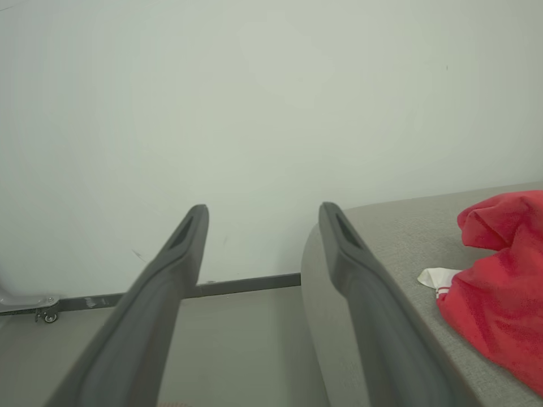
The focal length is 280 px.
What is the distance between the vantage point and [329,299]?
44.8 centimetres

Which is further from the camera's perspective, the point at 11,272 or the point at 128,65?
the point at 11,272

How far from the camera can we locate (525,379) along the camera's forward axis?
239 millimetres

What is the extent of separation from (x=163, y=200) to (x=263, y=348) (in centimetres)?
49.9

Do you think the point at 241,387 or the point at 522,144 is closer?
the point at 241,387

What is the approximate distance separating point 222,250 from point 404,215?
541mm

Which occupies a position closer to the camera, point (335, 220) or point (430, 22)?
point (335, 220)

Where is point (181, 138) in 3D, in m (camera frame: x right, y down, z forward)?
(-0.236, -0.171, 0.740)

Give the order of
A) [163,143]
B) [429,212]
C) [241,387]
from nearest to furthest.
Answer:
[429,212]
[241,387]
[163,143]

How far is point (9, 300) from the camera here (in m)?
0.82

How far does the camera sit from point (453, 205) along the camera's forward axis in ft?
1.79

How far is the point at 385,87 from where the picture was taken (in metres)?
0.72

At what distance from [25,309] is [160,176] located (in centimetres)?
65.1

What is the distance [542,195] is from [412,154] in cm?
54.0

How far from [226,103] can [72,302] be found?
84.0 cm

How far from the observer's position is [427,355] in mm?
58

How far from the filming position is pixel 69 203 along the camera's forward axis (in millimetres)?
778

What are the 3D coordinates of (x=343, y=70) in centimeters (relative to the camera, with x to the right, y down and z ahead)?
(17.0, -31.3, 70.2)

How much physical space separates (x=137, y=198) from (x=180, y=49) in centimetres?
40.5

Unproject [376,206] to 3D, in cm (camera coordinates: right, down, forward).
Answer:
(22.0, 0.6, 60.9)

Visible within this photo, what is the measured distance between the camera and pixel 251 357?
706mm

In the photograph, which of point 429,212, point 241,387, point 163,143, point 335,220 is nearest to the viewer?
point 335,220

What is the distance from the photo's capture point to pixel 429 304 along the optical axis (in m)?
0.34
